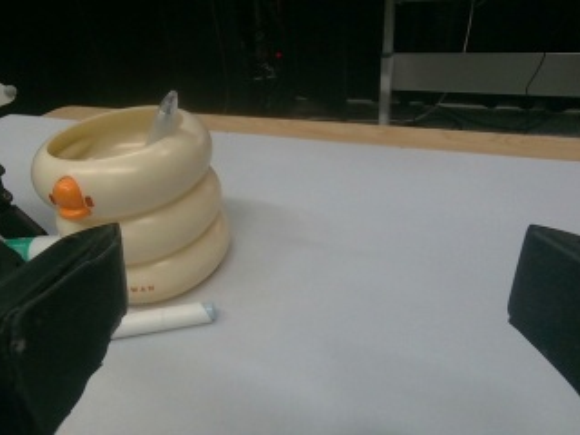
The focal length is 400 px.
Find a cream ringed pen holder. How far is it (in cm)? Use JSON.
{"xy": [109, 178], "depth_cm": 19.2}
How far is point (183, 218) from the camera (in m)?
0.224
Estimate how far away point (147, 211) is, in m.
0.211
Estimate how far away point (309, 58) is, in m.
1.860
